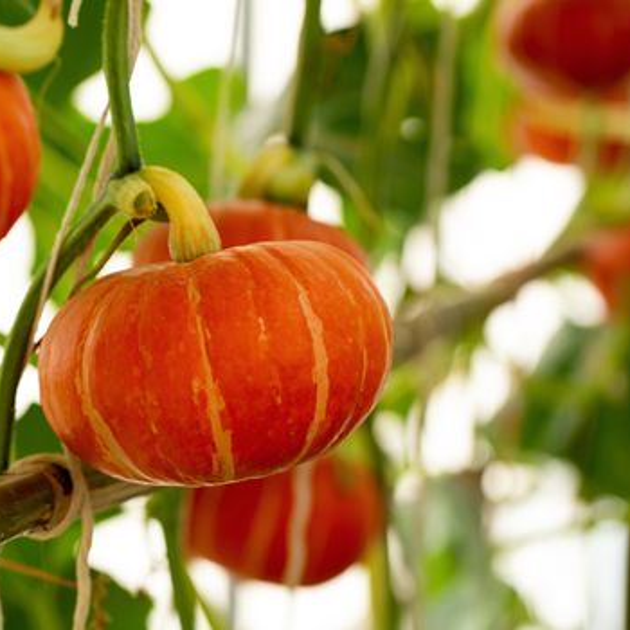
What's the distance between the orange pumpkin at <216, 364> and the pumpkin stem at <182, 215>, in inches?
Answer:
3.0
Figure out the length of the orange pumpkin at <216, 364>. I need it in inches.
Answer:
5.5
What is the depth value of the orange pumpkin at <216, 364>, in inches?
Answer:
32.9
Can you tell how far the pumpkin stem at <182, 215> is from the camera, in inches?
Answer:
34.7
